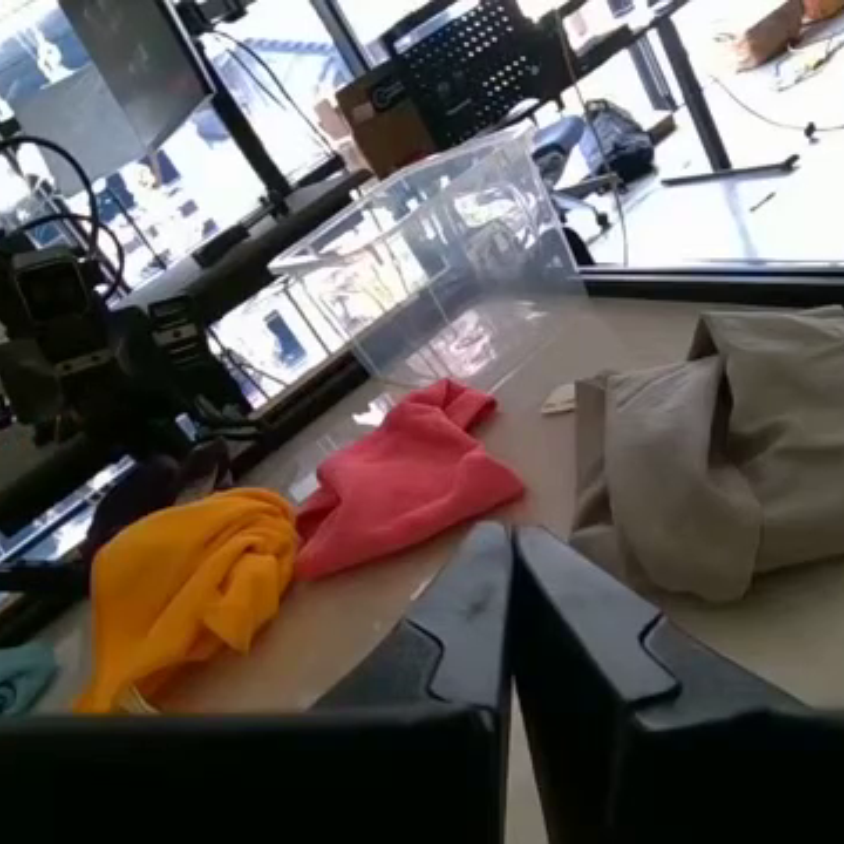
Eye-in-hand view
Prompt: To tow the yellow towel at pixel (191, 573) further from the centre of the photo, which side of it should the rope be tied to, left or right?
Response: left

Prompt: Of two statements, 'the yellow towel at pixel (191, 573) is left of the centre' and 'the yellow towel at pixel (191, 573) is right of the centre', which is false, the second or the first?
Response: the second

